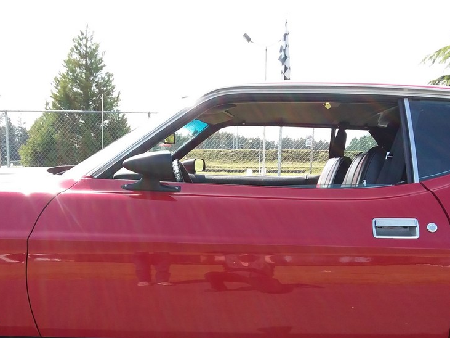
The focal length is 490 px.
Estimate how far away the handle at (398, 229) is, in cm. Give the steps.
Endpoints: (372, 228), (419, 228)
Physical size ~ 14.4 cm
Size in the image = 419 - 372 = 47 px
Distance from the camera = focal length * physical size / size in the image = 490 * 14.4 / 47 = 150.1 cm
